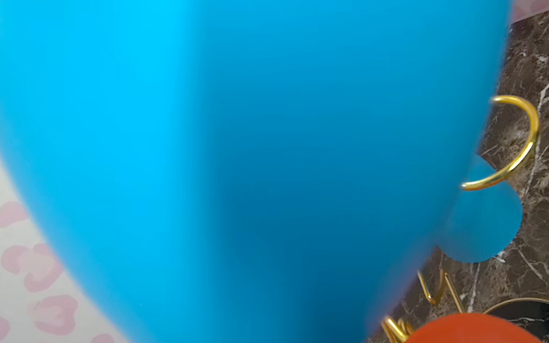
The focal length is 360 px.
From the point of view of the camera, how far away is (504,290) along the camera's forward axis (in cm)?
40.5

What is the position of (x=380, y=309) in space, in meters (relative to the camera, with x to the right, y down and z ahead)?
(0.018, 0.022, 0.060)

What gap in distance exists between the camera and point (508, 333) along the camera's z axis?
11.0 cm

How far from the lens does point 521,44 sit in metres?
0.57

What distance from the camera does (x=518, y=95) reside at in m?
0.53

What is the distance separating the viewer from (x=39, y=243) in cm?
53.3

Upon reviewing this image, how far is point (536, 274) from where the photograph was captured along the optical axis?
38.5 centimetres

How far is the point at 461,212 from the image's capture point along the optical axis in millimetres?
265

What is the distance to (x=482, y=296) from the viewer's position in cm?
42.4

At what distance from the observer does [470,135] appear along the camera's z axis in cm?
5.4

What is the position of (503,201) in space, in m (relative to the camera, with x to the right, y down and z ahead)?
(0.191, 0.024, 0.279)

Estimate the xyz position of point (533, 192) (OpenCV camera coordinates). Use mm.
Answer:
(337, 26, 434)
